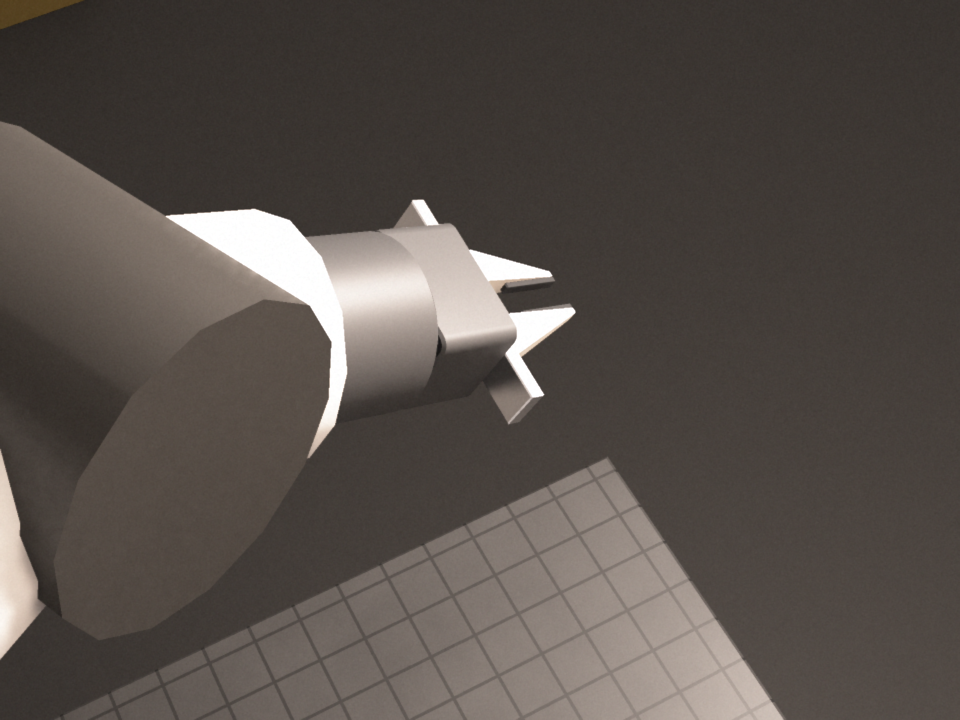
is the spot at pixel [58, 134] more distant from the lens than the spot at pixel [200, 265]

Yes.

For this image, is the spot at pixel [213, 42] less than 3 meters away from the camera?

Yes.

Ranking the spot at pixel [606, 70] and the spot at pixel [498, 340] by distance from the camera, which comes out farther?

spot at pixel [606, 70]

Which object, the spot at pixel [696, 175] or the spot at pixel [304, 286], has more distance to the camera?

spot at pixel [696, 175]

